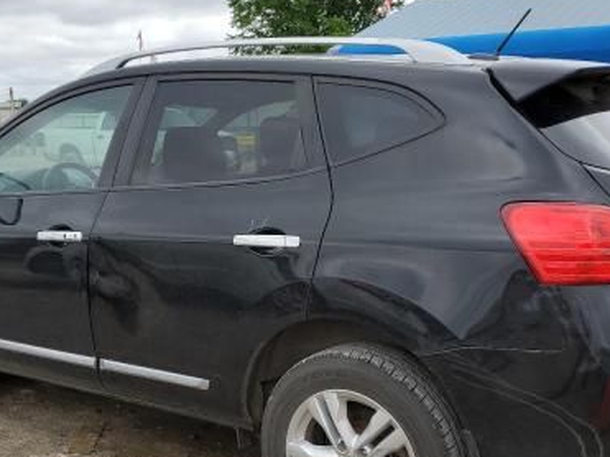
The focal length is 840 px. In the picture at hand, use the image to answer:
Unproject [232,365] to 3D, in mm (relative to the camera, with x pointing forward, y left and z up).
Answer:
(3022, 262, -498)

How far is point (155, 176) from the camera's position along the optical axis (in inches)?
131

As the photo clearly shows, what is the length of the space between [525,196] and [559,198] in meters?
0.10

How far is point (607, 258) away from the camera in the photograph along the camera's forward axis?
7.98 ft

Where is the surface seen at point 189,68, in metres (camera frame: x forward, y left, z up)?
(3.43, 0.47, 0.65)

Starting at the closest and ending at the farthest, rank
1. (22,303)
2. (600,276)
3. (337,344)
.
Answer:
(600,276) → (337,344) → (22,303)

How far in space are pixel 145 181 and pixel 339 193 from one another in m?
0.90

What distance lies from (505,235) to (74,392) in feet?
9.77

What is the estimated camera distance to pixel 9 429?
4053 millimetres

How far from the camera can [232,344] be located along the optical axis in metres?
3.00

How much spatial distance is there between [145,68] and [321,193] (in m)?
1.14

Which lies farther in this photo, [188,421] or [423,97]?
[188,421]

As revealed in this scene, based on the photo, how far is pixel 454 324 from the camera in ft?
8.32

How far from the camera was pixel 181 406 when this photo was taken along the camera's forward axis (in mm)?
3244

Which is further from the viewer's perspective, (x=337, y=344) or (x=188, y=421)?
(x=188, y=421)

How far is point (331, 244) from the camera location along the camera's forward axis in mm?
2767

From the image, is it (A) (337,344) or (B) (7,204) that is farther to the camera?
(B) (7,204)

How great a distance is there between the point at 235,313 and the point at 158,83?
109cm

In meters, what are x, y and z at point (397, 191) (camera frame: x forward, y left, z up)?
(2.74, -0.29, 0.12)

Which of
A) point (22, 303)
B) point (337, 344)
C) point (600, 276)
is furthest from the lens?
point (22, 303)

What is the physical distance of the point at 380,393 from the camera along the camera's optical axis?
104 inches

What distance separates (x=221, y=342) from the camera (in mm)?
3029

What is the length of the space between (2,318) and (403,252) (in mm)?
2020
